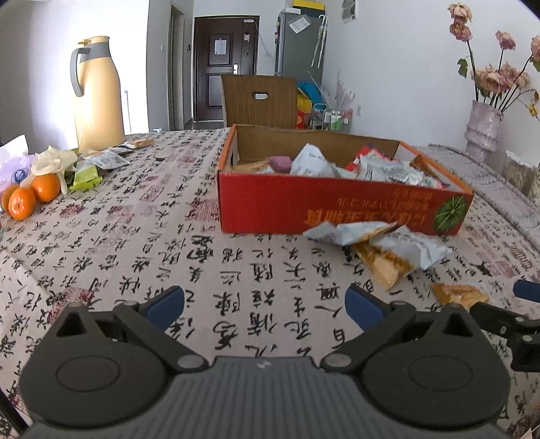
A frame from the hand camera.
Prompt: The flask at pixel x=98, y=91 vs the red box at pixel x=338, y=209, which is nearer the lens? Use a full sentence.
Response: Comparing the flask at pixel x=98, y=91 and the red box at pixel x=338, y=209, the smaller distance from the camera belongs to the red box.

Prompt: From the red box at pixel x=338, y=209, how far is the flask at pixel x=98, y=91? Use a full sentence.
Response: Measured point to point, the red box at pixel x=338, y=209 and the flask at pixel x=98, y=91 are 59.5cm apart.

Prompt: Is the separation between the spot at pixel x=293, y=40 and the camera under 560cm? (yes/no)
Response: Yes

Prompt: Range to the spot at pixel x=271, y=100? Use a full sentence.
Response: Relative to the camera, the spot at pixel x=271, y=100 sits at a depth of 113.4cm.

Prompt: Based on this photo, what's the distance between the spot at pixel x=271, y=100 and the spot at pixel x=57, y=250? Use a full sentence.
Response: Measured point to point, the spot at pixel x=271, y=100 and the spot at pixel x=57, y=250 are 115.5cm apart.

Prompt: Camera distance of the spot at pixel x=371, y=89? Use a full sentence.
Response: Along the camera's viewing axis, the spot at pixel x=371, y=89 is 153.4cm out.

